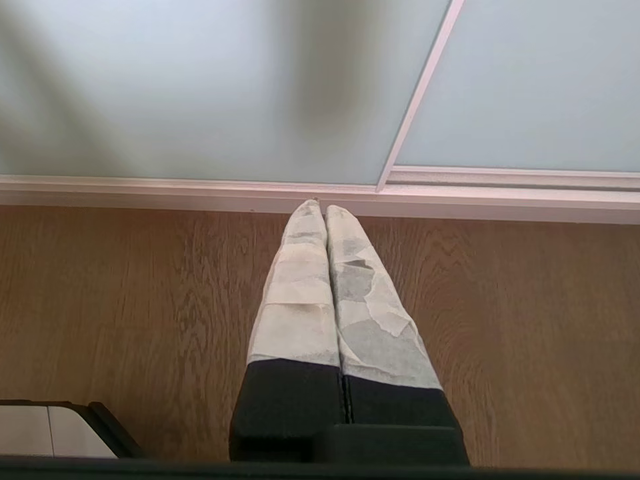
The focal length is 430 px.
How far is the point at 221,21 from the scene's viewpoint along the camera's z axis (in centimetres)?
42.7

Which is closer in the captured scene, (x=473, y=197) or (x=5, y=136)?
(x=5, y=136)

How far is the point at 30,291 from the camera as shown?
70.1cm

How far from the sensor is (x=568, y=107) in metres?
0.608

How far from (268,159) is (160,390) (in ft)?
1.330

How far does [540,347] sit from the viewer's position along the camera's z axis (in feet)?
2.481

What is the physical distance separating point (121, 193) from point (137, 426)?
38.8 cm

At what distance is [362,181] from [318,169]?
0.086 meters

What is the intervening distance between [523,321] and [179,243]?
61.6 centimetres

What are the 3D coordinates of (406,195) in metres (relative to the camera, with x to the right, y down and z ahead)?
(0.147, -0.077, 0.756)

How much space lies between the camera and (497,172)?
753mm

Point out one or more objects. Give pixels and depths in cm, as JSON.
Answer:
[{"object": "wardrobe door", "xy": [121, 87], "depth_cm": 50.9}, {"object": "wood floor", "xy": [53, 287], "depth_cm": 70.8}]

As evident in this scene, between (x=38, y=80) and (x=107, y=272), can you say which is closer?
(x=38, y=80)

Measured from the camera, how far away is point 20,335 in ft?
2.210

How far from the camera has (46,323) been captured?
0.685m

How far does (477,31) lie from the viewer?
0.491 m

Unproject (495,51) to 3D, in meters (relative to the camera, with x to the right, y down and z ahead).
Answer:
(0.203, -0.220, 0.518)
